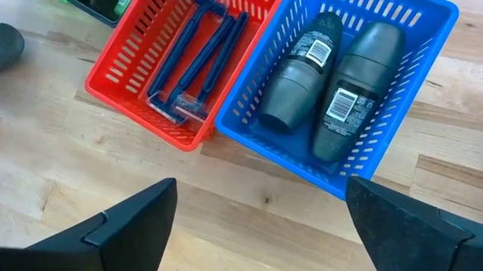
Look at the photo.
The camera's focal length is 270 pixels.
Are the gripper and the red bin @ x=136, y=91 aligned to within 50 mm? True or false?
false

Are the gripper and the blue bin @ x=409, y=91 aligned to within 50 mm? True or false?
false

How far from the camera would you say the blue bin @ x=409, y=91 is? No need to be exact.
175 mm

